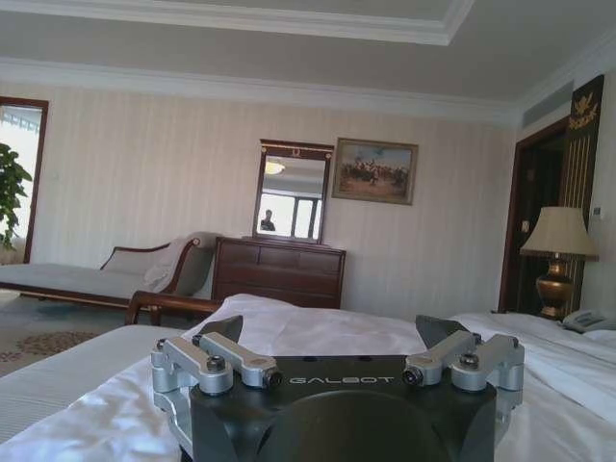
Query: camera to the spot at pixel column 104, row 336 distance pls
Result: Its depth is about 1.58 meters.
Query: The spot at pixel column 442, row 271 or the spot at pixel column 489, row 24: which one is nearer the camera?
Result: The spot at pixel column 489, row 24, it seems.
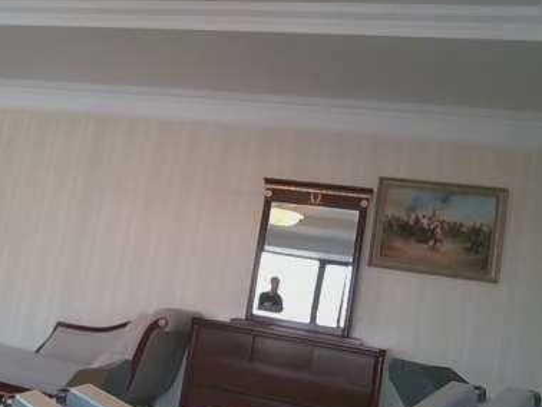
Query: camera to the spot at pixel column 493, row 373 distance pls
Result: Its depth is about 3.43 meters.
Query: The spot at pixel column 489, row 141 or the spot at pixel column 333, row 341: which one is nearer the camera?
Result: The spot at pixel column 333, row 341, it seems.
